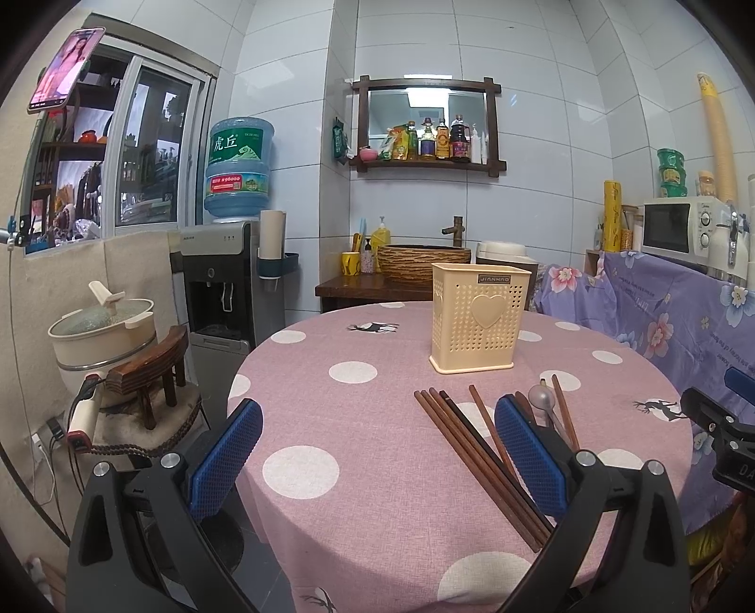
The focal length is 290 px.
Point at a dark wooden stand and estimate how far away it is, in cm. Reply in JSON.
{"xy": [342, 292], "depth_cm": 105.6}
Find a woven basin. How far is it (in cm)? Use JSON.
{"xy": [402, 262], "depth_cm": 103.6}
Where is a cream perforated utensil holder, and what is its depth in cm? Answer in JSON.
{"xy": [478, 303], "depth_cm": 38.5}
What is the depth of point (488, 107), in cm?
110.6
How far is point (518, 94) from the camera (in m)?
1.06
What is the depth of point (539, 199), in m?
1.22
